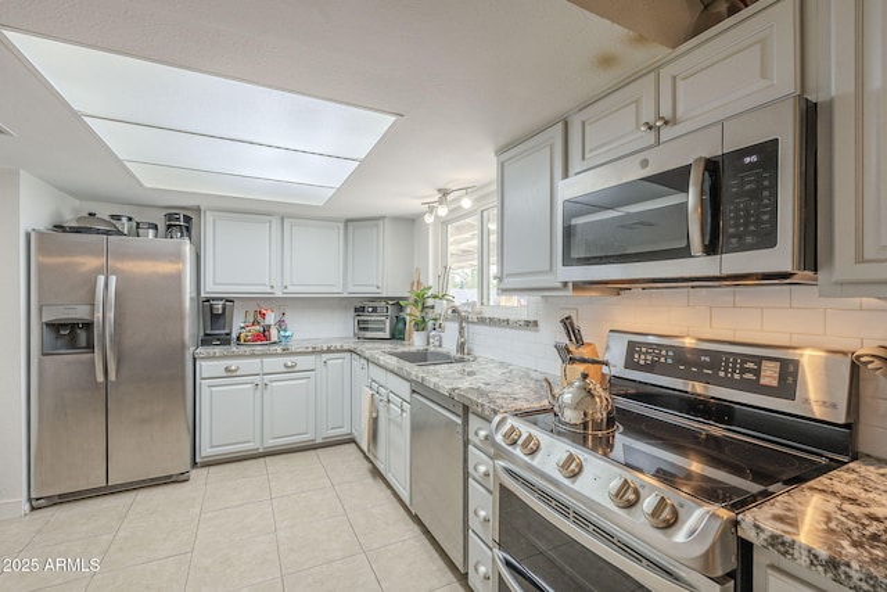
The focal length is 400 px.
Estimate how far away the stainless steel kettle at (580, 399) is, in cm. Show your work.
Endpoints: (549, 403), (613, 403)
True span ≈ 20.9 cm
Span in the image = 613 - 549 = 64 px
Distance from the camera = focal length * true span / span in the image = 400 * 20.9 / 64 = 130.6 cm
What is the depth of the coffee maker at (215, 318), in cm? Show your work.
Endpoints: (217, 298), (217, 345)
True span ≈ 39.7 cm
Span in the image = 345 - 298 = 47 px
Distance from the camera = focal length * true span / span in the image = 400 * 39.7 / 47 = 337.9 cm
